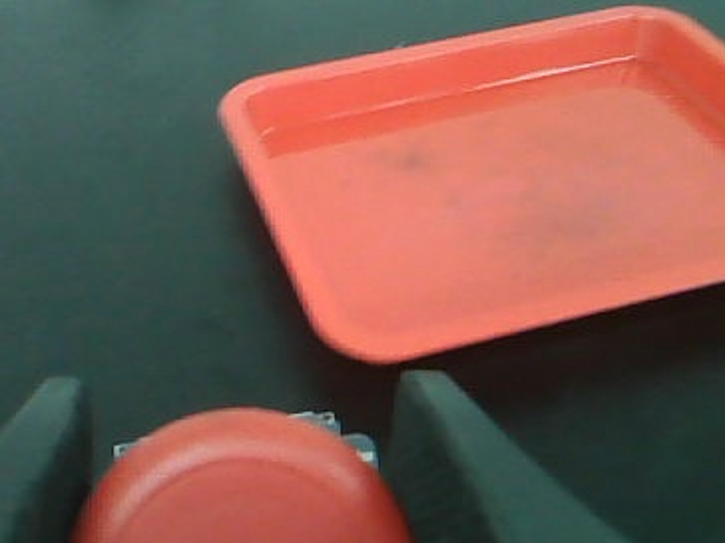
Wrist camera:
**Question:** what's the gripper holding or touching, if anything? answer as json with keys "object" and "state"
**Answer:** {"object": "smooth round red object", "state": "between the fingers, looks held"}

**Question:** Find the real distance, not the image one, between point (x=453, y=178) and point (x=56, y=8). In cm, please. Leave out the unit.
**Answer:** 39.1

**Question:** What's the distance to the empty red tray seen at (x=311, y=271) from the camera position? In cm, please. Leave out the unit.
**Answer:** 50.0

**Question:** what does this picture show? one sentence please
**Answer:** an empty red tray on a dark surface, with a round red object between the gripper's two fingers in the foreground.

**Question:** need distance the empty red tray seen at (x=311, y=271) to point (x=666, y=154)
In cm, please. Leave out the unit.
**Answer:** 25.7

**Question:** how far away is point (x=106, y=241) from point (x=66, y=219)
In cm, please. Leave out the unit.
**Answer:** 3.5

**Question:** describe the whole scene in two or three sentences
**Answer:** a shallow red tray with rounded corners sits on a dark surface toward the upper right, with nothing in it except a few faint dark smudges. at the bottom, a smooth round red object is between two dark gripper fingers, with bits of something silvery showing behind it.

